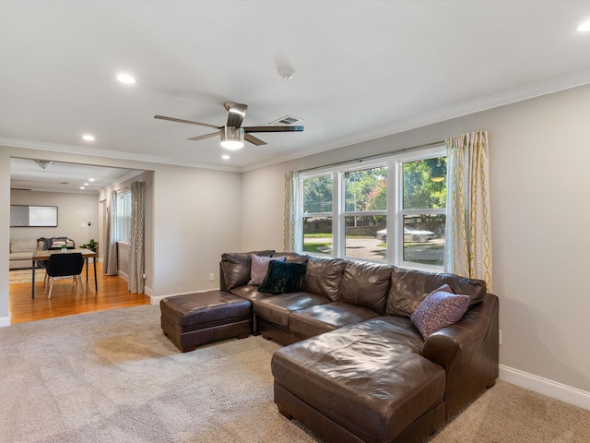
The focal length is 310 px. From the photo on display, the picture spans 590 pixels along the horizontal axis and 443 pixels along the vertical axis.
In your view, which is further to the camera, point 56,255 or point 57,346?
point 56,255

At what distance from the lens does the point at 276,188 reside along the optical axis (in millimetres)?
5488

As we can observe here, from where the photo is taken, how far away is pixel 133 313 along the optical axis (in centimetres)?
468

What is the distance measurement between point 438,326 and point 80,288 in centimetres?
654

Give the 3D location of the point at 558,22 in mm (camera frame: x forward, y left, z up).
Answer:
(1762, -1499, 1132)

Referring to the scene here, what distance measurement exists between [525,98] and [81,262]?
687 centimetres

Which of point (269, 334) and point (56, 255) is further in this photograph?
point (56, 255)

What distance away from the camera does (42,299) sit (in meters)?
5.50

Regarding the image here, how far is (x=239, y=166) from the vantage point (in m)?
6.18

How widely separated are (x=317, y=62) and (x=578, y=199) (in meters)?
2.26

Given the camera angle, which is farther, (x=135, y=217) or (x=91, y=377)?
(x=135, y=217)

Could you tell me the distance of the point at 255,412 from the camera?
7.35ft

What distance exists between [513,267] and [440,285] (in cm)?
63

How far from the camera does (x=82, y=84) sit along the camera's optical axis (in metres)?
2.50

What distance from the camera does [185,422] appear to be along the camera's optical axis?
6.97 ft

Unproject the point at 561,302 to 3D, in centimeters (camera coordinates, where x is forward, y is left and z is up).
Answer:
(246, -212, -64)

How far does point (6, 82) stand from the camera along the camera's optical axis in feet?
8.07

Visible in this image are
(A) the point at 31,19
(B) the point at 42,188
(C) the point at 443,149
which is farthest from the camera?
(B) the point at 42,188

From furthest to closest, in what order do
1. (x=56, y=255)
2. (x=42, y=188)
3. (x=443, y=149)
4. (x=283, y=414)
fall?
1. (x=42, y=188)
2. (x=56, y=255)
3. (x=443, y=149)
4. (x=283, y=414)

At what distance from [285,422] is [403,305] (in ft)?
4.94

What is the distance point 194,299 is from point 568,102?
4.01 metres

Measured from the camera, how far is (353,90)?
2684 millimetres

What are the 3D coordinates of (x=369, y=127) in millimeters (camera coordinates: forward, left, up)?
(3725, -894, 1127)
